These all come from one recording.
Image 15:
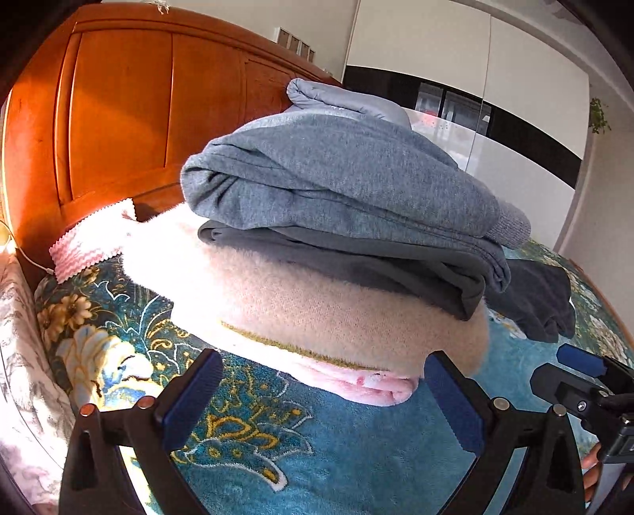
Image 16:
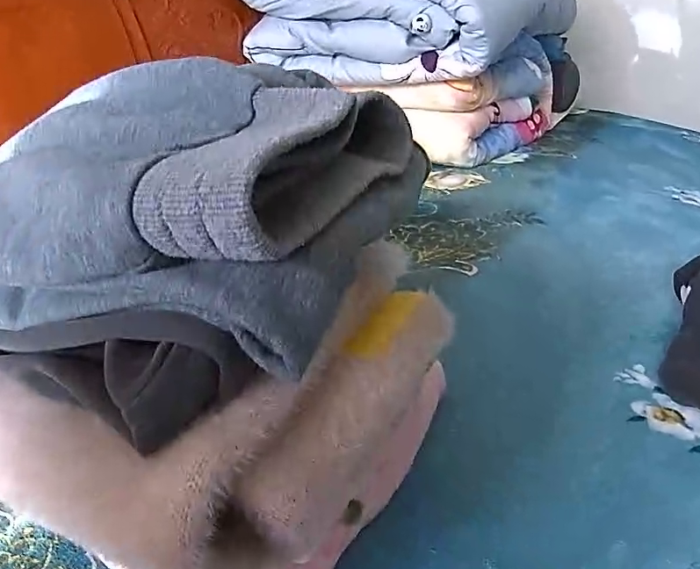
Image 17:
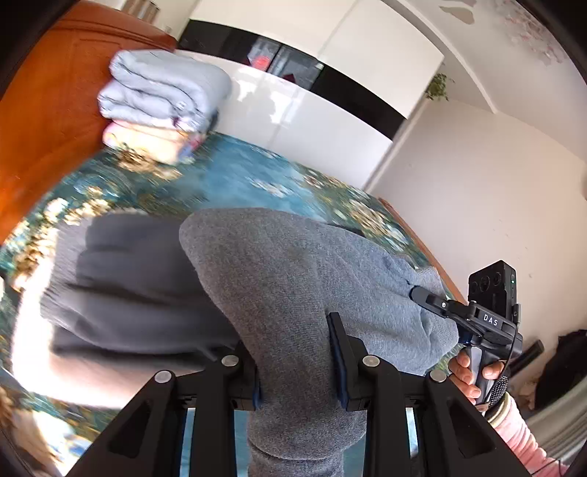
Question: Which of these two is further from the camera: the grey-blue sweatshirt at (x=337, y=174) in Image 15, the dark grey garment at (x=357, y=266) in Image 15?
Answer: The dark grey garment

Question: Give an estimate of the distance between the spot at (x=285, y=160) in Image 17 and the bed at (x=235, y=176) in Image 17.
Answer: 61.8 cm

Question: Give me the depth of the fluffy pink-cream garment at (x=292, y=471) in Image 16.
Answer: 16.5 cm

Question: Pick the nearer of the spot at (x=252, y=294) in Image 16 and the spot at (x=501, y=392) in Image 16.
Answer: The spot at (x=252, y=294) in Image 16

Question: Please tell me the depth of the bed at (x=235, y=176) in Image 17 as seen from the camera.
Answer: 92.2 cm

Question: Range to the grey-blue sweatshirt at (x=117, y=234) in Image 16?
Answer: 14.9 cm

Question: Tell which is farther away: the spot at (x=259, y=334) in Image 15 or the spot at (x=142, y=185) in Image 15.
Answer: The spot at (x=142, y=185) in Image 15

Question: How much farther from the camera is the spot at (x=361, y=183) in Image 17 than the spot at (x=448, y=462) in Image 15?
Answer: 191.3 cm

